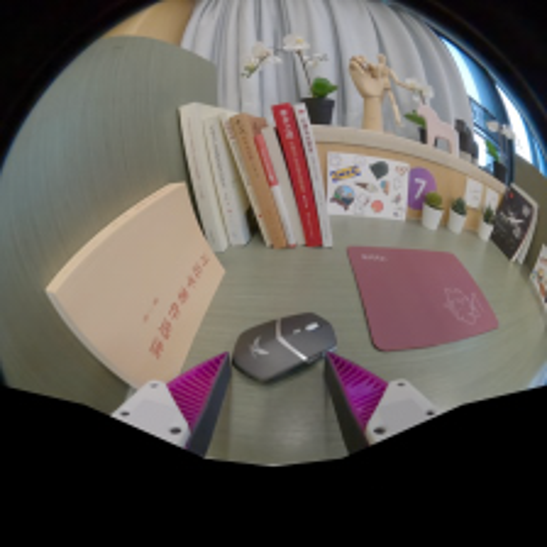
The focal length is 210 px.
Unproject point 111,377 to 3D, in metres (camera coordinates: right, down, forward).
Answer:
(-0.162, 0.104, 0.143)

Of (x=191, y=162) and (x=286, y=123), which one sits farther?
(x=191, y=162)

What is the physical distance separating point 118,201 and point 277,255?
0.846ft

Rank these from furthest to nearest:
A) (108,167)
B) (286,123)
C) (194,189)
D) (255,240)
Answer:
1. (255,240)
2. (194,189)
3. (286,123)
4. (108,167)

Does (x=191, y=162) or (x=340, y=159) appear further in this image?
(x=340, y=159)

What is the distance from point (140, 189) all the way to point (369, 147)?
0.462 m

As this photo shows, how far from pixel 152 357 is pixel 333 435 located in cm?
17.7

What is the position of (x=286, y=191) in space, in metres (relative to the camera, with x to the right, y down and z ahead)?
(0.020, -0.126, 0.315)

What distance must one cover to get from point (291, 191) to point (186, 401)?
1.006 ft

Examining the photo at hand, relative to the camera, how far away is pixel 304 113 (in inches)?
9.31

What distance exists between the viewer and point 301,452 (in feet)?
0.414

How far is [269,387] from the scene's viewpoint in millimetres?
182

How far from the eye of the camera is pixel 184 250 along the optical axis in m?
0.245

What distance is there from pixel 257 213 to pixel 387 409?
1.043 feet

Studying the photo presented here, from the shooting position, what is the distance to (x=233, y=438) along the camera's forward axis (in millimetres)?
139

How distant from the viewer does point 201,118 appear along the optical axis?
9.64 inches

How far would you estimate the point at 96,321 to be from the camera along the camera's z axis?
0.376ft

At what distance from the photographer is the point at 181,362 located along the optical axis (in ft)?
0.659

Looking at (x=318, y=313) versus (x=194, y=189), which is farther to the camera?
(x=194, y=189)

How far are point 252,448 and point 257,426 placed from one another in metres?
0.023

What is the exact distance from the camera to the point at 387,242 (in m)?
0.375

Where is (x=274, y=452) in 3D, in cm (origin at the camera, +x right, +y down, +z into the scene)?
(0.1, 14.9, 12.8)

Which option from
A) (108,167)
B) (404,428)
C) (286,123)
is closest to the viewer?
(404,428)
